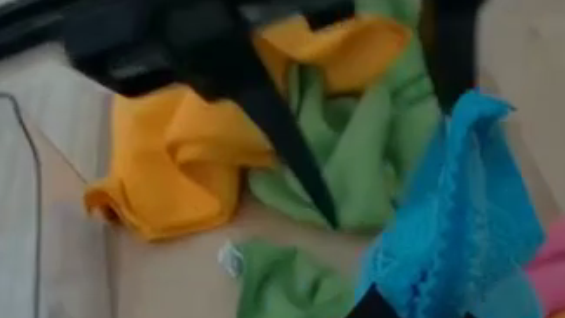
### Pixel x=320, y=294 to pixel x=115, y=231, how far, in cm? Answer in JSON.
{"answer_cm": 19.5}

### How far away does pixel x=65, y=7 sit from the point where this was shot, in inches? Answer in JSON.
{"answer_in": 26.4}

